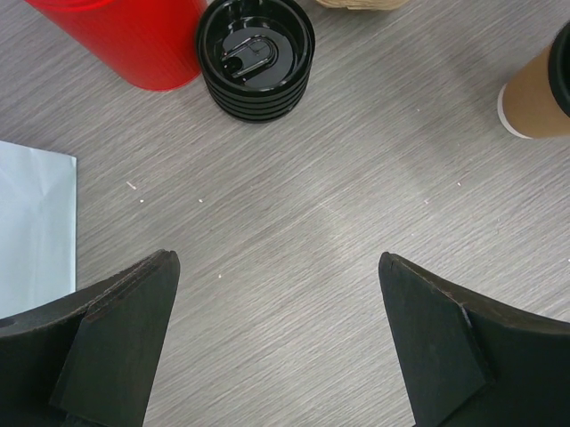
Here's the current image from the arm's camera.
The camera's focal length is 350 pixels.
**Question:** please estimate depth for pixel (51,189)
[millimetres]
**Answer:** about 290 mm

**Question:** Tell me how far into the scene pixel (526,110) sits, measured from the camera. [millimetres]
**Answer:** about 278 mm

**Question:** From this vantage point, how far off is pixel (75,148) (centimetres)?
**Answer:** about 32.8 cm

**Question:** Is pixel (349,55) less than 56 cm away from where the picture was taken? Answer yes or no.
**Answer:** yes

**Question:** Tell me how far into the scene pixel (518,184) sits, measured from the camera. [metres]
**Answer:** about 0.322 m

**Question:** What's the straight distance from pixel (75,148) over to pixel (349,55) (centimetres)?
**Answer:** about 27.2 cm

